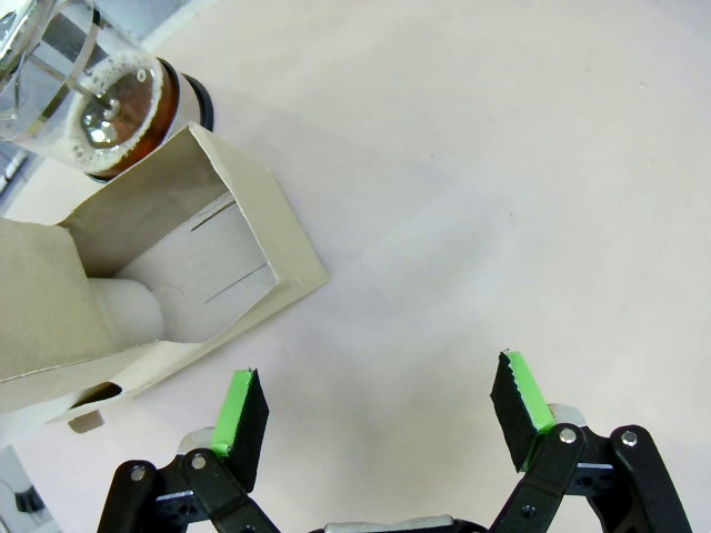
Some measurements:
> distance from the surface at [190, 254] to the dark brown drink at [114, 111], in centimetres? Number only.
11.2
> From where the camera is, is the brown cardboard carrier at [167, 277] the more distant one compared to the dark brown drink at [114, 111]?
Yes.
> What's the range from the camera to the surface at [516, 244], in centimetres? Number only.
22.6
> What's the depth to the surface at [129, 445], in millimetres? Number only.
256
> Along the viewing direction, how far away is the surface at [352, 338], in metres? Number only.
0.237
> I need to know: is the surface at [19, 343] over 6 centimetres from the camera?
Yes.
